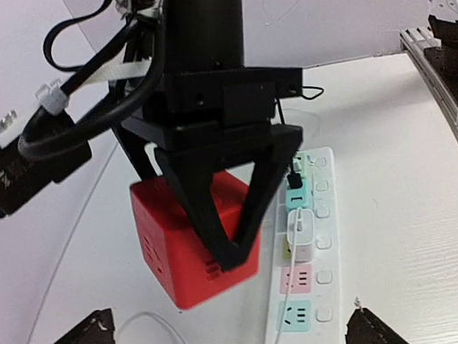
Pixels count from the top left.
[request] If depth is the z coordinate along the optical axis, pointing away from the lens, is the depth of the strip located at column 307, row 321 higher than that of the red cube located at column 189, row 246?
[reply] yes
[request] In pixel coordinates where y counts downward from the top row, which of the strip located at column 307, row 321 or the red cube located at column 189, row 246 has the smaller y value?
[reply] the red cube
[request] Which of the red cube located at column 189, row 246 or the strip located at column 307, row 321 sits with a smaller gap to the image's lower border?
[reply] the strip
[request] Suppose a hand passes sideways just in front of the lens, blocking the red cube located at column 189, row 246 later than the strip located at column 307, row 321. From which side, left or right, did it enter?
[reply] right
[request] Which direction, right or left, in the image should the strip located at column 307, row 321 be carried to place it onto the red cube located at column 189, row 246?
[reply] left
